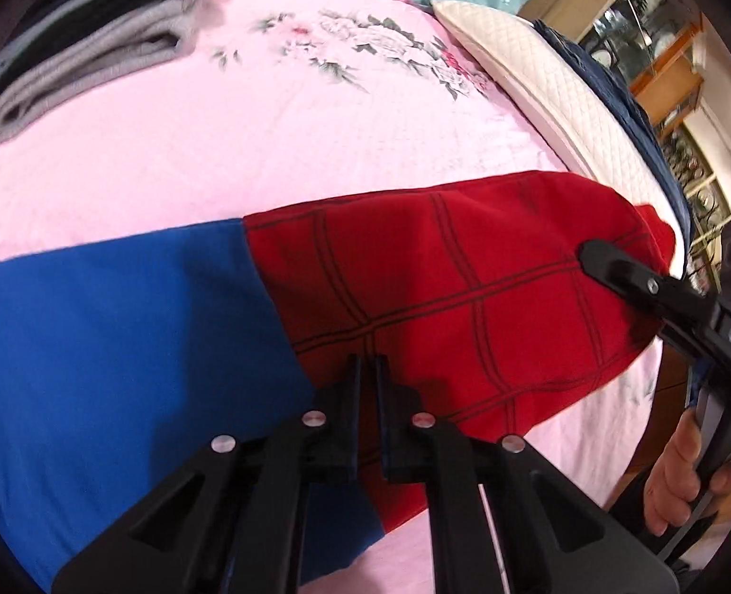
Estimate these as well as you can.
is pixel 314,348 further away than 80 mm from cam Yes.
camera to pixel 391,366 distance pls About 107 mm.
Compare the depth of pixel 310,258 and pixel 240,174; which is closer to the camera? Pixel 310,258.
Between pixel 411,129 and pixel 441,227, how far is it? About 160 mm.
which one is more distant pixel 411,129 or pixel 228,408 Pixel 411,129.
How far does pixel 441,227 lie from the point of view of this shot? About 111 mm.
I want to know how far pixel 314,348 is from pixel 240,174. About 112 mm.
